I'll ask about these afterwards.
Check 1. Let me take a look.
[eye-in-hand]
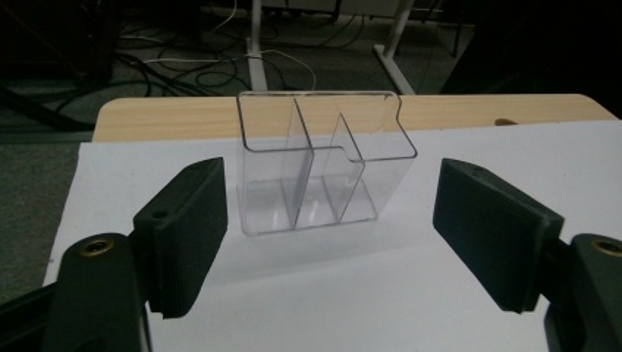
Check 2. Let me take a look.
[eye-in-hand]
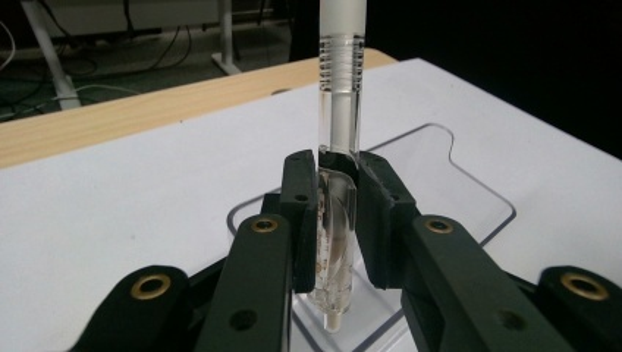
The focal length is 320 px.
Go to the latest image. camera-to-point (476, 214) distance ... 27 cm
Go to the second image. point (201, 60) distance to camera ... 171 cm
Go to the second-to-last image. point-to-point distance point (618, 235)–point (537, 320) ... 18 cm
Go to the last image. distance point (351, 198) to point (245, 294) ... 5 cm
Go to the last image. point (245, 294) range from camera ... 5 cm
